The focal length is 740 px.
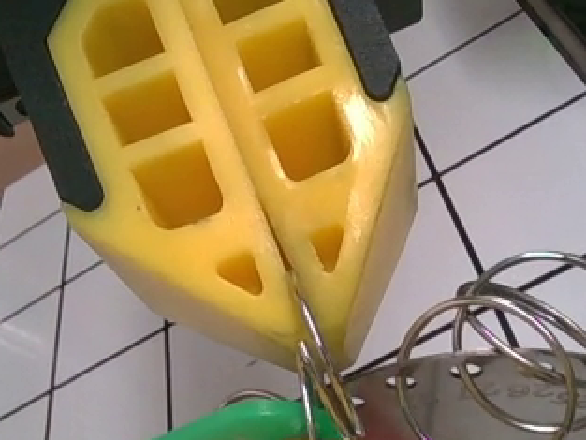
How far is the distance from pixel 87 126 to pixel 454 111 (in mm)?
386

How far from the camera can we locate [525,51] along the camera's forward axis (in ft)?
1.50

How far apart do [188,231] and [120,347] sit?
42.2cm

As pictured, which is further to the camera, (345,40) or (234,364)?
(234,364)

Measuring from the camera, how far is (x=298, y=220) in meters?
0.10

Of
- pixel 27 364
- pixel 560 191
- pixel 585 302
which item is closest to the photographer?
pixel 585 302

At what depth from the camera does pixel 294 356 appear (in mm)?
101

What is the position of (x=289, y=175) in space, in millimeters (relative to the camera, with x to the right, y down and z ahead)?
(-1, -7, 109)

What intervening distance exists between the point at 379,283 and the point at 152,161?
0.04 meters

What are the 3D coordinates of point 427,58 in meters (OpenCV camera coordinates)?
(0.093, -0.111, 0.507)

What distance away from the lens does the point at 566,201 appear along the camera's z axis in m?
0.37

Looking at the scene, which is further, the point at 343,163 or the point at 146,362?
the point at 146,362

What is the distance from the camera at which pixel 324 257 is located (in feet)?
0.34

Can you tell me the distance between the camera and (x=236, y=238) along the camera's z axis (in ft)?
0.33

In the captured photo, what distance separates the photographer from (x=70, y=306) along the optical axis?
1.846ft

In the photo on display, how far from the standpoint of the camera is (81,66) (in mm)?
104
